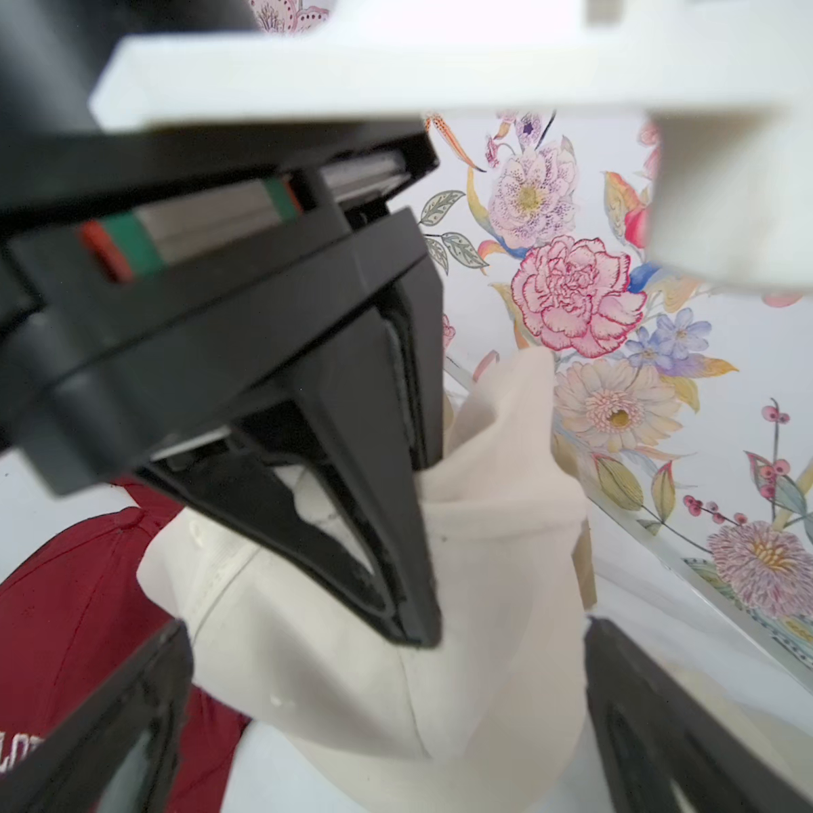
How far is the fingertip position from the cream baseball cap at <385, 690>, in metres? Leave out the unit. 0.025
